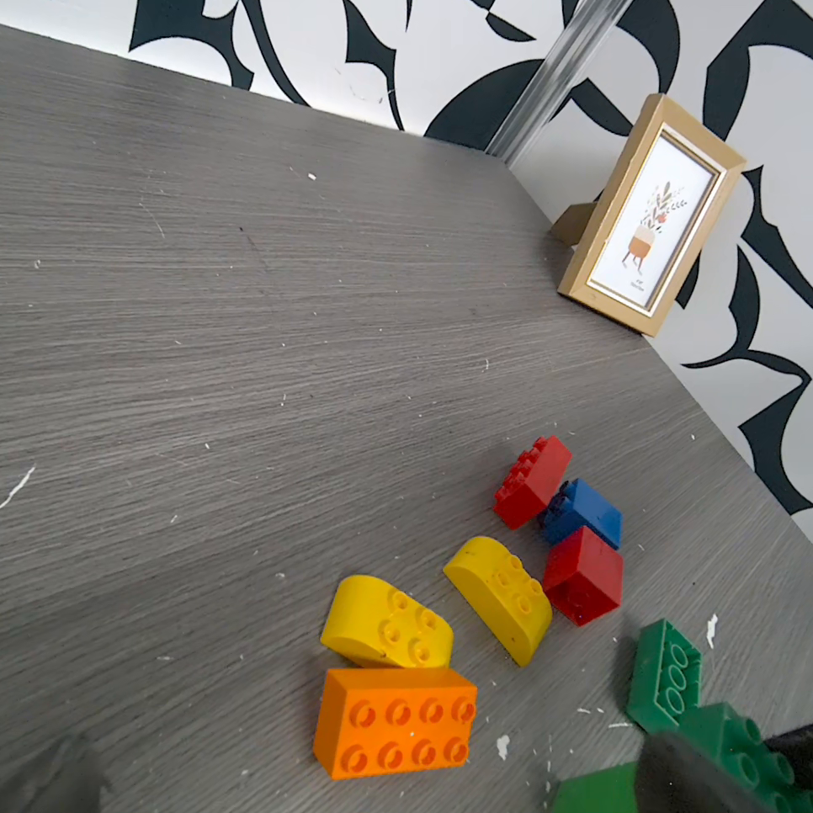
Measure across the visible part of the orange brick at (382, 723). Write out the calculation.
True size ≈ 6.4 cm
Opposite edges: (318, 723), (471, 723)
Size in the image = 471 - 318 = 153 px
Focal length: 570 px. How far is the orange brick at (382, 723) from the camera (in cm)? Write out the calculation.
Distance from the camera = focal length * true size / size in the image = 570 * 6.4 / 153 = 23.8 cm
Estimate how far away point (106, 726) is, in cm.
19.4
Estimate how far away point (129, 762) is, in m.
0.192
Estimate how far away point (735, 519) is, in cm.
53.5
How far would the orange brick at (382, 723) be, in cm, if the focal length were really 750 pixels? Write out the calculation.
Distance from the camera = focal length * true size / size in the image = 750 * 6.4 / 153 = 31.4 cm
